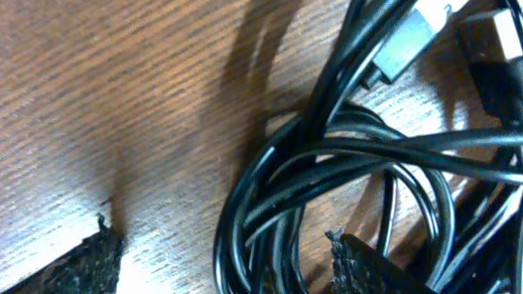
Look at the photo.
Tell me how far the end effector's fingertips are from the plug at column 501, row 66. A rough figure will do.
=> around 9 cm
